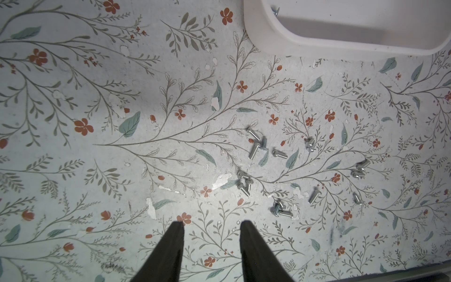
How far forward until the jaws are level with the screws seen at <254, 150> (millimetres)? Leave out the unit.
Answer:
126
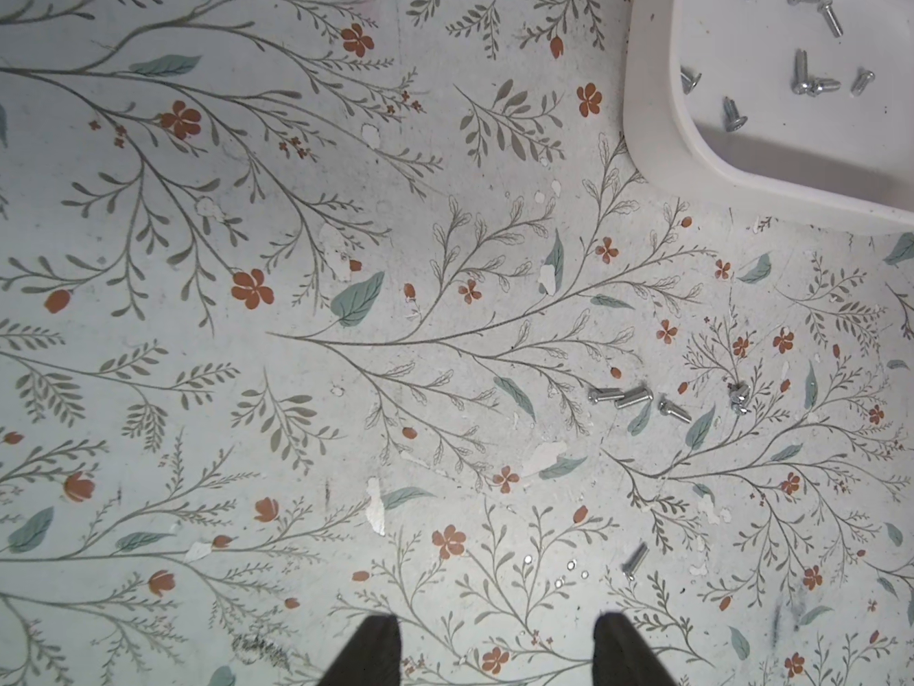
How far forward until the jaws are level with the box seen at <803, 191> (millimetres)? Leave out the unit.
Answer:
174
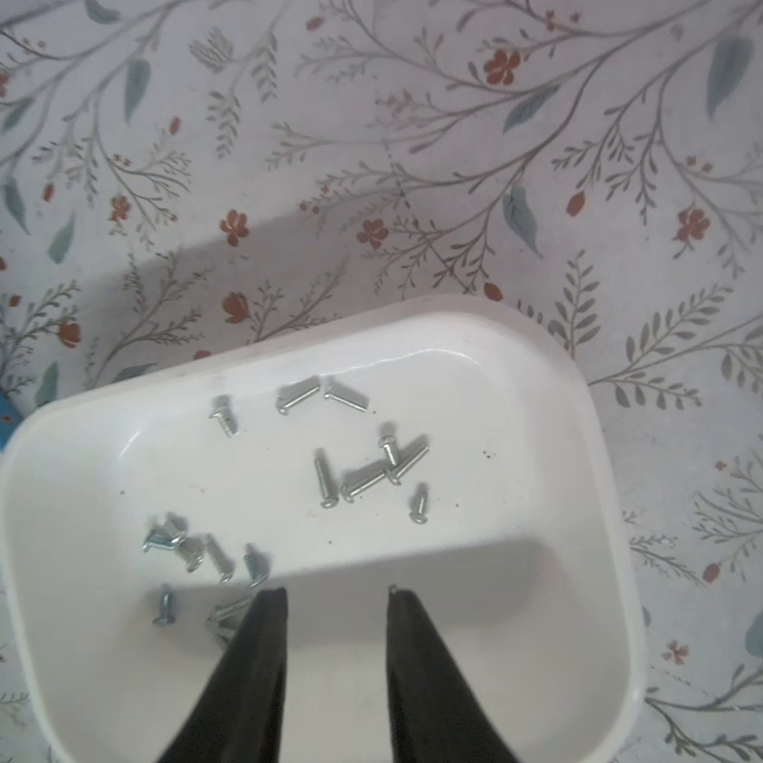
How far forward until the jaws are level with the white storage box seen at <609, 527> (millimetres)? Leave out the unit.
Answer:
40
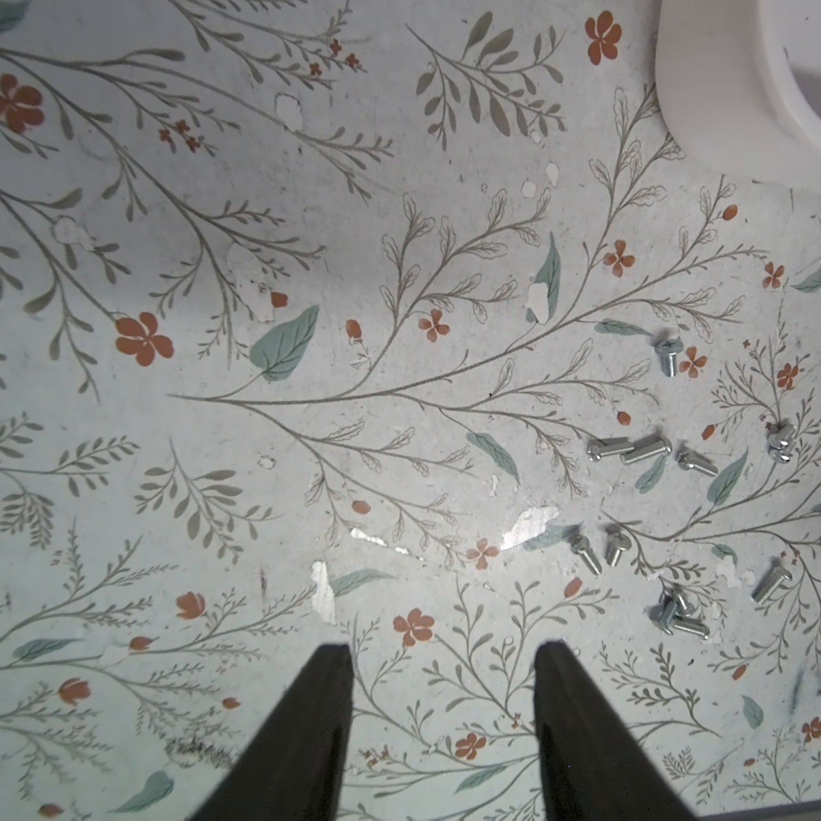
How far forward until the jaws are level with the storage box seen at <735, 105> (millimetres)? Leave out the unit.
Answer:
112
